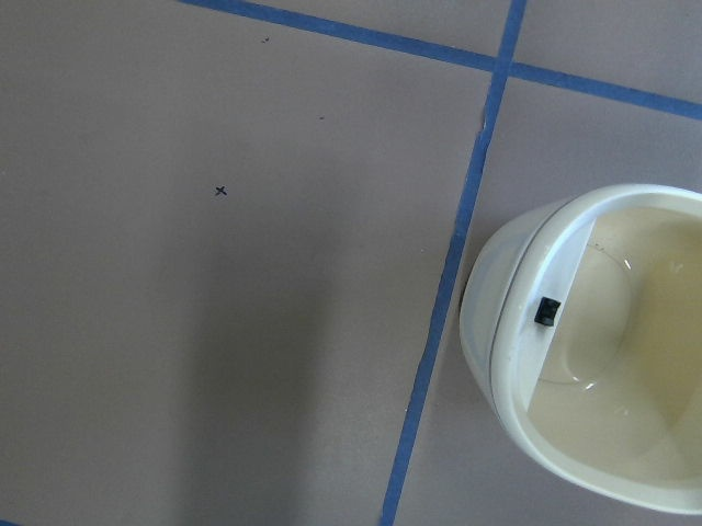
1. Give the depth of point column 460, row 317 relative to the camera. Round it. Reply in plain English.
Point column 460, row 317 sits about 33 cm away.
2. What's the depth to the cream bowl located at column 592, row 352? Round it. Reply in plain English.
34 cm.
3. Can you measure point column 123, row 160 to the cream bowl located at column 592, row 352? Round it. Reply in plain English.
My estimate is 35 cm.
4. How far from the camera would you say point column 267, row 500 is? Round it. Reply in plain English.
Roughly 36 cm from the viewpoint.
